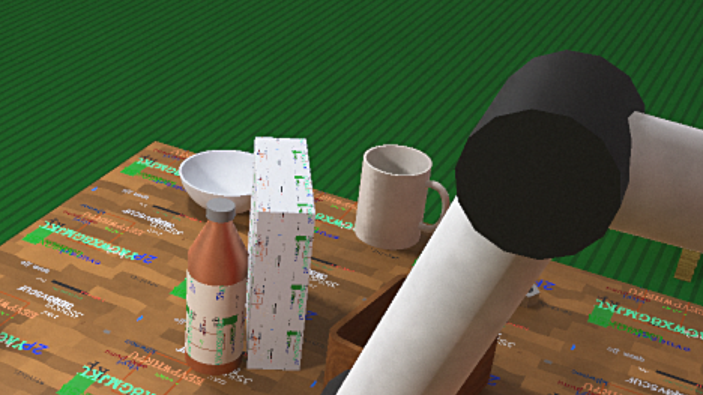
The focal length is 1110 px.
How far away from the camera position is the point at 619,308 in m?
1.424

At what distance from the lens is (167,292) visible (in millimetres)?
1347

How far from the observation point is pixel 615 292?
4.781ft

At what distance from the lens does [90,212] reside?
1.496m

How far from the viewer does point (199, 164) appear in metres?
1.572

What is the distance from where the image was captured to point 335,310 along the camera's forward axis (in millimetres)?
1353

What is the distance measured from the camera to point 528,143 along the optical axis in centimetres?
64.5

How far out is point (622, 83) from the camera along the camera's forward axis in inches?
27.65

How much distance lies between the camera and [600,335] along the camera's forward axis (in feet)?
4.483
